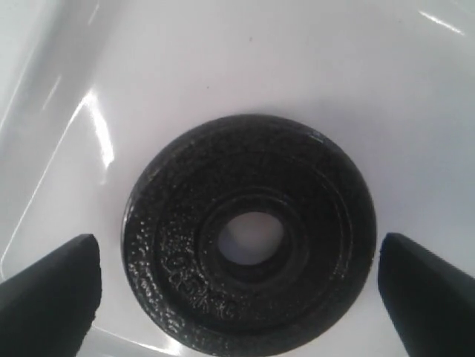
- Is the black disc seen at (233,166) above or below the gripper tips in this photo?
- Above.
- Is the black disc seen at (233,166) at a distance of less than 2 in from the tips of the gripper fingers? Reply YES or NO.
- YES.
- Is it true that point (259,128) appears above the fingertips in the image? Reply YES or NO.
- YES.
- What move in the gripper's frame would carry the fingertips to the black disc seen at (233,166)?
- Left 0.1 in, then up 1.0 in, then forward 0.6 in.
